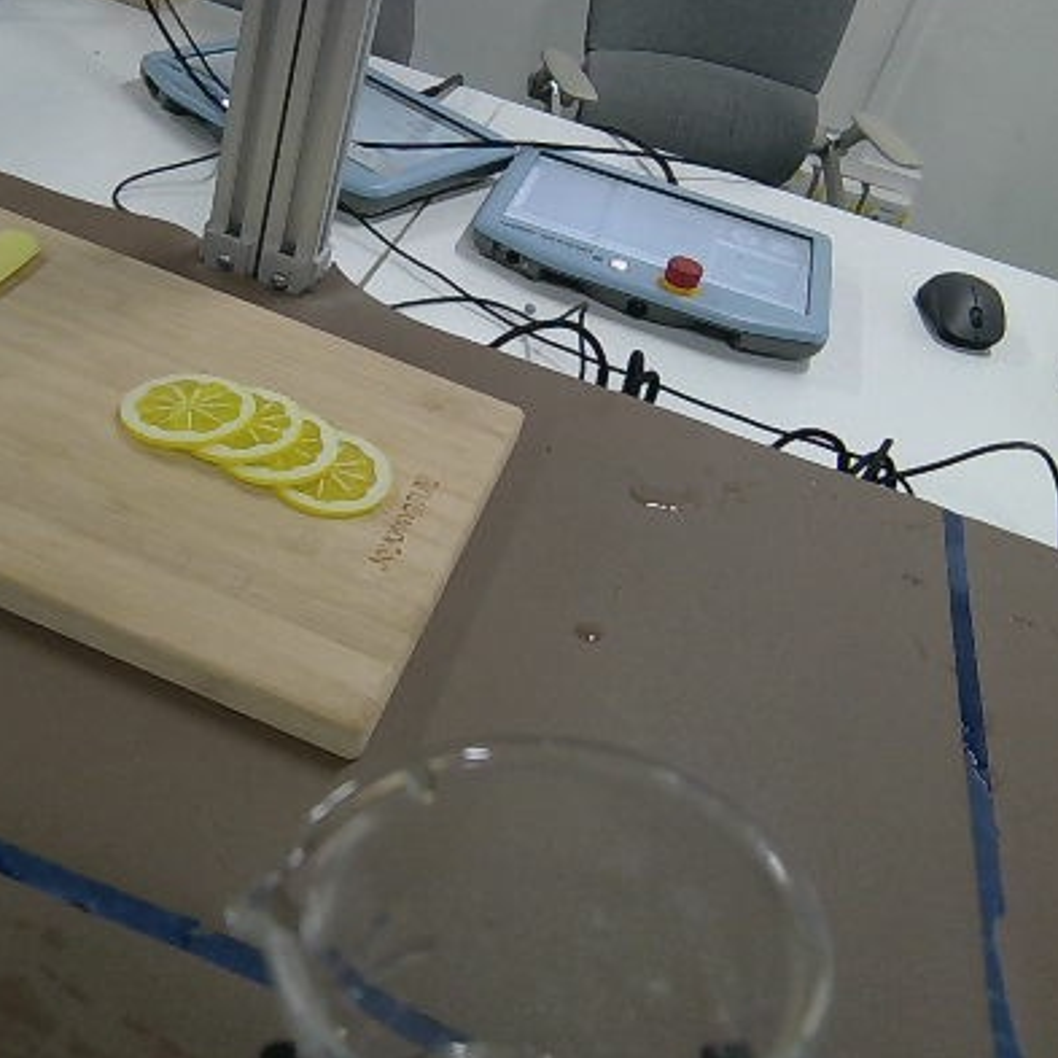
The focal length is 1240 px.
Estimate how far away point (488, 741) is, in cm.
46.6
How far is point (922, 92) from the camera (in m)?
2.393
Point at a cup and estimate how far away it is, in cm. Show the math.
Position in the image: (510, 911)
Endpoints: (230, 912), (819, 912)
Apparent span = 819 - 230 = 589 px
Physical span: about 20.6 cm
Distance = focal length * physical span / apparent span = 1240 * 20.6 / 589 = 43.4 cm
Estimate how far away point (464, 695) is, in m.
0.487
